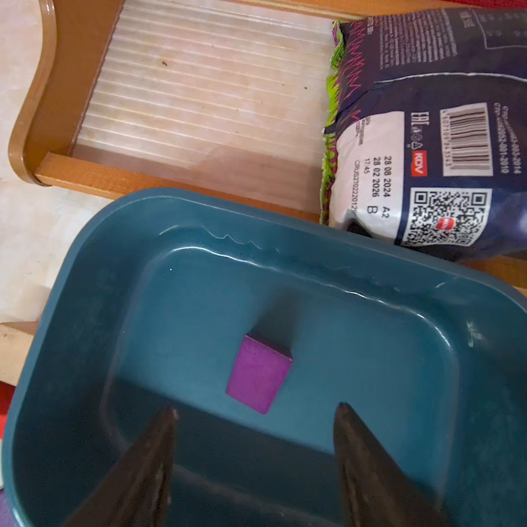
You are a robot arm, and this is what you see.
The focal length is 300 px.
To slide the purple cube seen at [262, 365] horizontally in the image until it touches the plain wood block seen at [13, 339], which way does the purple cube seen at [262, 365] move, left or right?
A: right B: left
Answer:
B: left
To help someone find the purple cube seen at [262, 365], should I tell them to look left of the plain wood block seen at [13, 339] in the image?
A: no B: yes
Answer:
A: no
